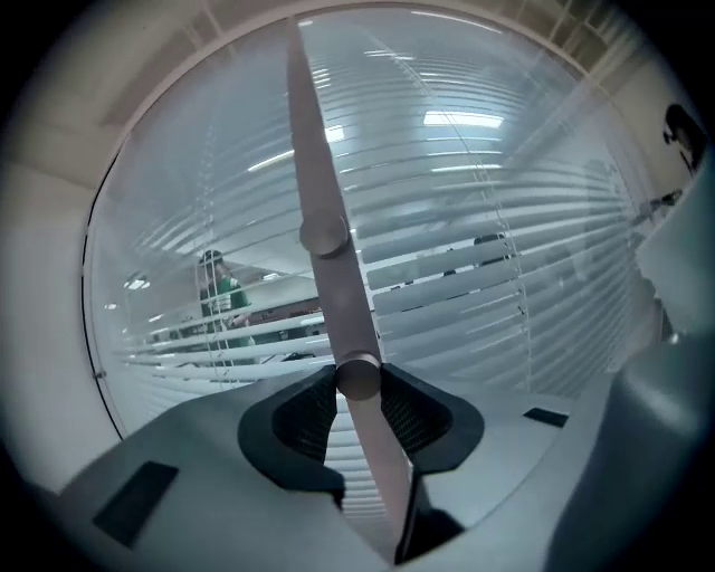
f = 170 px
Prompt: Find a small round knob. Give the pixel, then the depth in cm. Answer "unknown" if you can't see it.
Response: [358, 379], 9.7 centimeters

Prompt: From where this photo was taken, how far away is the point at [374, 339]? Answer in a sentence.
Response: It's about 11.4 centimeters away.

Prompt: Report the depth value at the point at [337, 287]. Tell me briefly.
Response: Maybe 10.8 centimeters.

